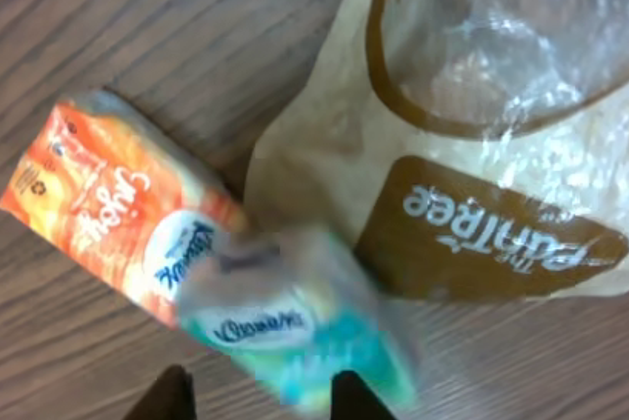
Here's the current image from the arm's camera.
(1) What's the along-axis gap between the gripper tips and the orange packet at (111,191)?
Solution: 8.2 centimeters.
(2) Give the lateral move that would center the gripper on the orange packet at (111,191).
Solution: Left 5.5 centimeters.
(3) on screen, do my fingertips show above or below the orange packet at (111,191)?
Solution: Below.
